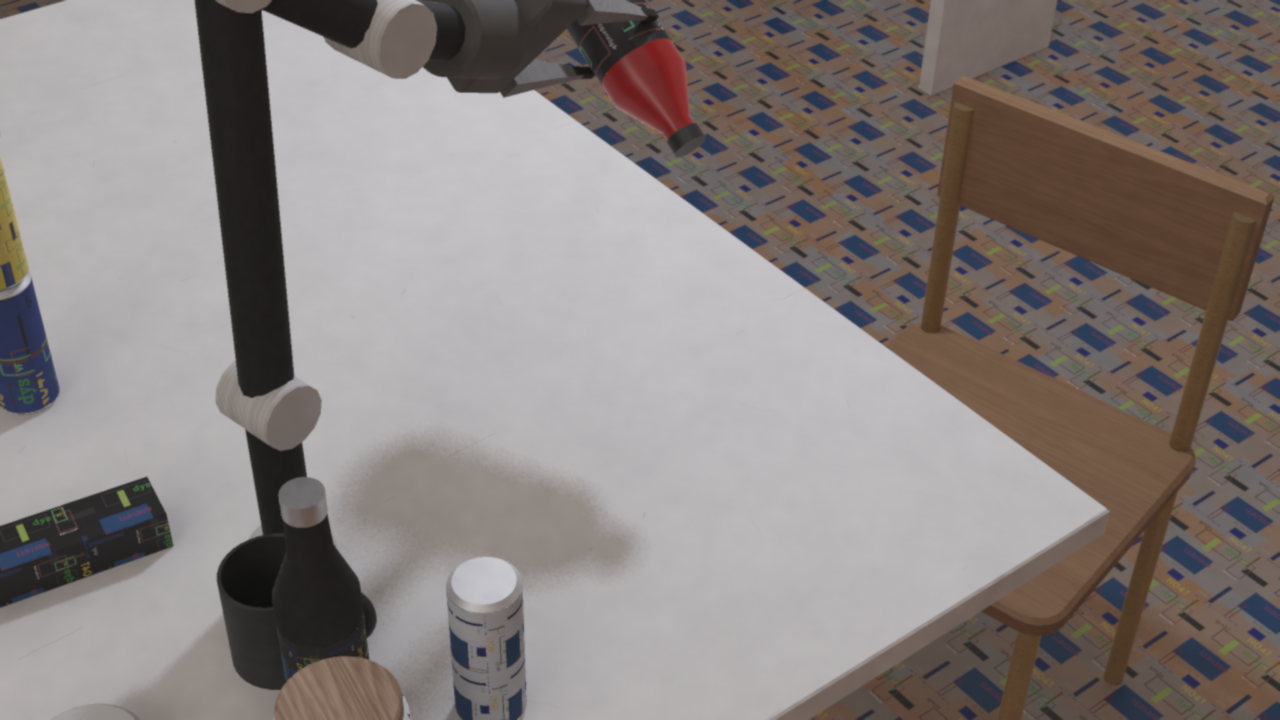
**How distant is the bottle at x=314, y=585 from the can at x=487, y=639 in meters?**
about 0.13 m

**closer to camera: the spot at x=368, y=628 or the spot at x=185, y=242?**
the spot at x=368, y=628

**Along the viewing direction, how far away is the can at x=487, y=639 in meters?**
about 1.20 m

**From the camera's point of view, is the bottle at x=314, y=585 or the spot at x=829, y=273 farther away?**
the spot at x=829, y=273

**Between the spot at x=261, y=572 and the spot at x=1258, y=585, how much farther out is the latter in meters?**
about 1.38 m

